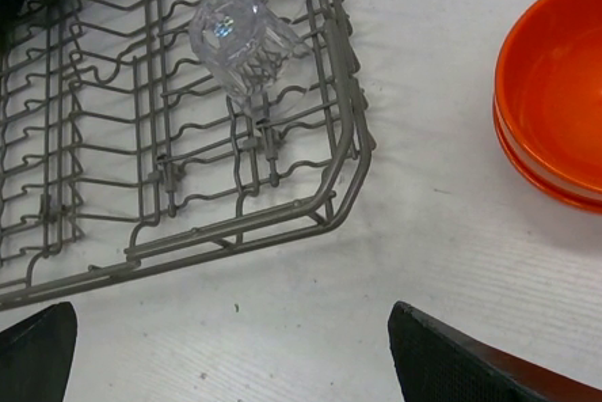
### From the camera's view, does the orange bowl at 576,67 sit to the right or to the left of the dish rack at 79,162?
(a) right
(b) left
(a) right

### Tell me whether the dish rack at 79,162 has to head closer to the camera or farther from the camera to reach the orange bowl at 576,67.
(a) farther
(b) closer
(b) closer

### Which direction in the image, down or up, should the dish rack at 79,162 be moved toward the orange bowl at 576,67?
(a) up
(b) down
(a) up

